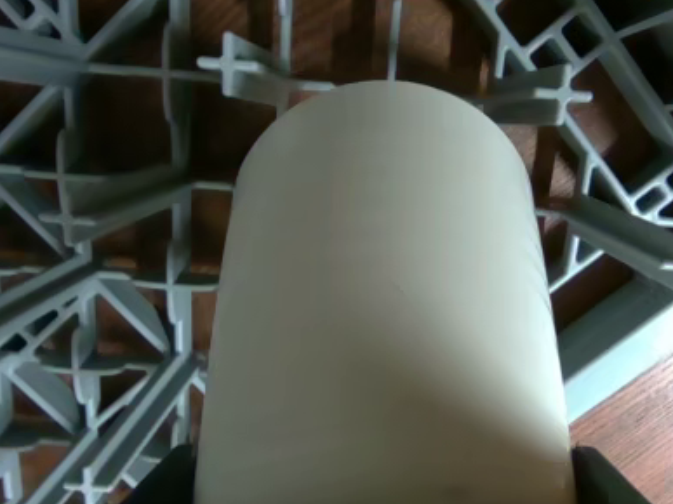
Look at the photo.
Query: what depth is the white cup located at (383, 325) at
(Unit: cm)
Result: 7.9 cm
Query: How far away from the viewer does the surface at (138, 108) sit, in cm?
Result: 21.7 cm
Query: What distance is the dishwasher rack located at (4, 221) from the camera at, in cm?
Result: 22.7 cm
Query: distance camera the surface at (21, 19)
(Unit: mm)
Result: 204 mm
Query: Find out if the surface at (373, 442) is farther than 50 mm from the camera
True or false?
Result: True
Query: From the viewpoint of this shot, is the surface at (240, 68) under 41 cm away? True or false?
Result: True
